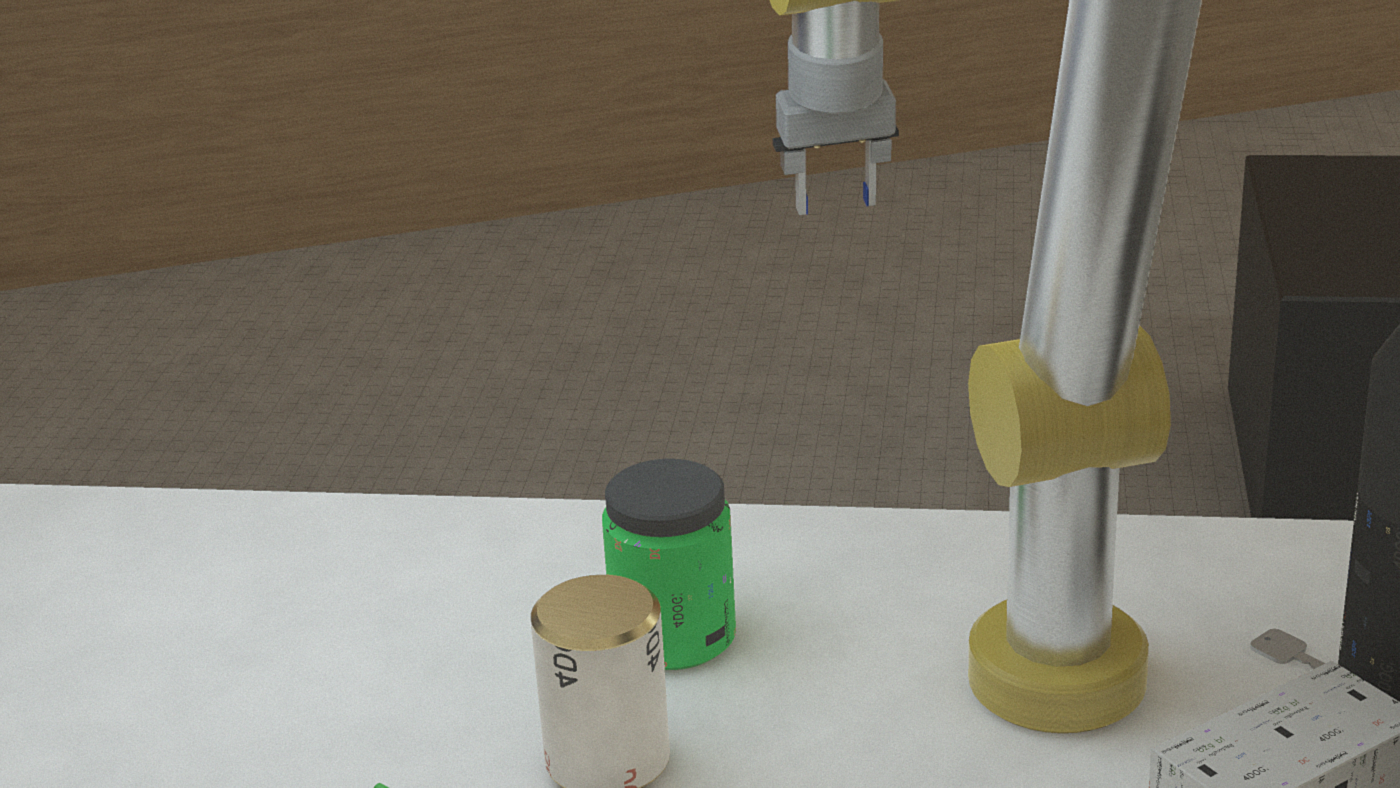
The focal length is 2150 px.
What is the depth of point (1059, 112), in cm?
108.6
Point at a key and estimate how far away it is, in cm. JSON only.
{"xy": [1283, 648], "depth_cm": 133.3}
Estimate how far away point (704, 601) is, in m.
1.325
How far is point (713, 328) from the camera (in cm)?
314.2
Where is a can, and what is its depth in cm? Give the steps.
Pixel: (601, 682)
Edges: (537, 686), (664, 678)
Apparent size = √((664 - 537)² + (686 - 678)²) = 127 px
True size ≈ 7.2 cm
Distance = focal length × true size / apparent size = 2150 × 7.2 / 127 = 121.9 cm
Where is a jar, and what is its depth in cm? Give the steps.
Pixel: (675, 552)
Edges: (663, 459), (673, 669)
Apparent size = √((673 - 663)² + (669 - 459)²) = 210 px
True size ≈ 13.1 cm
Distance = focal length × true size / apparent size = 2150 × 13.1 / 210 = 134.1 cm
